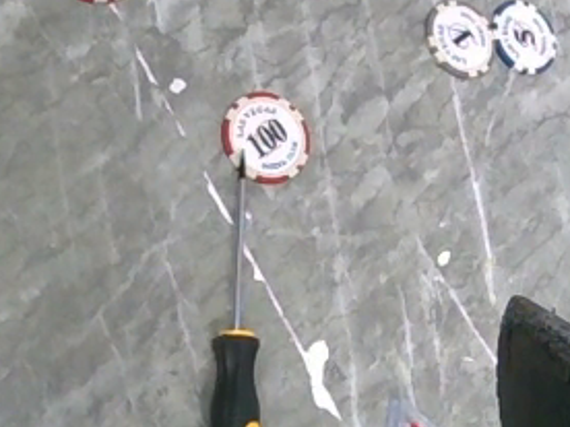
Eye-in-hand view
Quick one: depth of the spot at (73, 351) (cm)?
Its depth is about 32.9 cm.
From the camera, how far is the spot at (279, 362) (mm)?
It's roughly 363 mm from the lens.
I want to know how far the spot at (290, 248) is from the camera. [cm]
Estimated at 37.5 cm.
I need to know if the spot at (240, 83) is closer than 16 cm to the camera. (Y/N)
N
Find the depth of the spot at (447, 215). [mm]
About 414 mm.
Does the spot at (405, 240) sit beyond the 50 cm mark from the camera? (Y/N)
N
